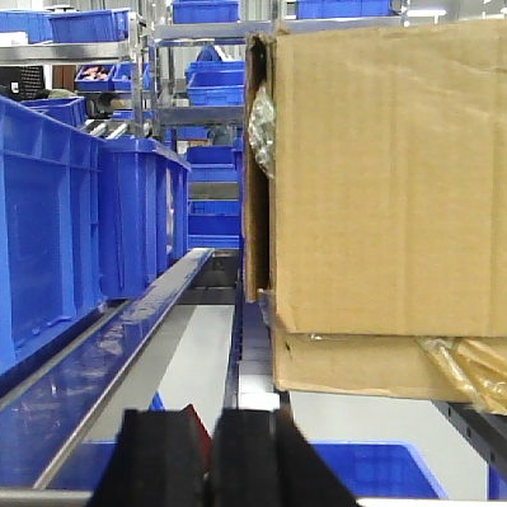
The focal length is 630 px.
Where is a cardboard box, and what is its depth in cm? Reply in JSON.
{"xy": [421, 178], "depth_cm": 31.7}
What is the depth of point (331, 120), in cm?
32.2
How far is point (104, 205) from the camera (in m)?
0.641
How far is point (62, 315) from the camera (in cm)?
50.6
